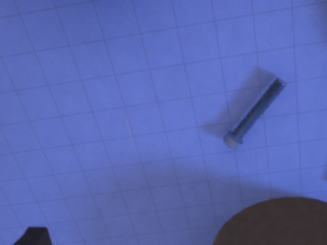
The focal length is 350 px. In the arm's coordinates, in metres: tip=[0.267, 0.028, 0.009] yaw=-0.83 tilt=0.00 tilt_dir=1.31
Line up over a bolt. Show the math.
Bolt: pixel (253, 115)
Going straight down, the gripper lands at: (213, 103)
Gap right in the image ≈ 0.018 m
Gap up in the image ≈ -0.002 m
Image right, in the arm's axes = (cos(yaw), sin(yaw)) = (cos(-0.83), sin(-0.83)) = (0.675, -0.738)
Image up, in the arm's axes = (-sin(yaw), cos(yaw)) = (0.738, 0.675)
Move = gap right × image right + gap up × image up = 0.018 × (0.675, -0.738) + (-0.002) × (0.738, 0.675) = (0.011, -0.015) m
Target = tip + move = (0.267, 0.028) + (0.011, -0.015) = (0.278, 0.013) m
Length of the move = √(0.011² + (-0.015)²) = 0.019 m
Lined up already (within 0.02 m)? 0.019 < 0.02, so yes
